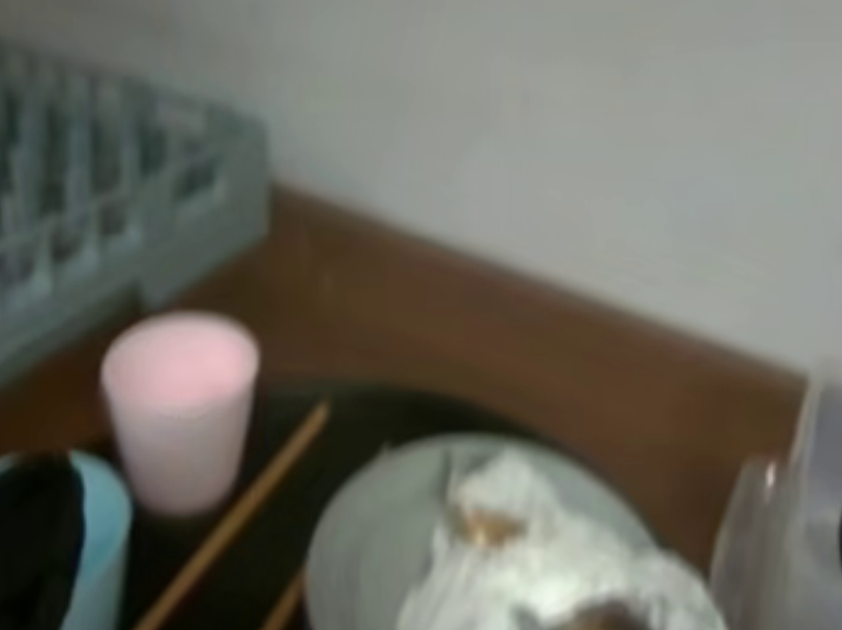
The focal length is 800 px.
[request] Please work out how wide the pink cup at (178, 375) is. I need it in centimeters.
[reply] 6.8 centimeters
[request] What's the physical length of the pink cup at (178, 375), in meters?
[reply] 0.106 meters
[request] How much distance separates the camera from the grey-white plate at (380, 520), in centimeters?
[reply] 44.4 centimeters
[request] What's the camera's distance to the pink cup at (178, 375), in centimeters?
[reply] 43.5 centimeters
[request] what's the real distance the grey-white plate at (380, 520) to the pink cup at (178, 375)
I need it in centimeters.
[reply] 13.7 centimeters
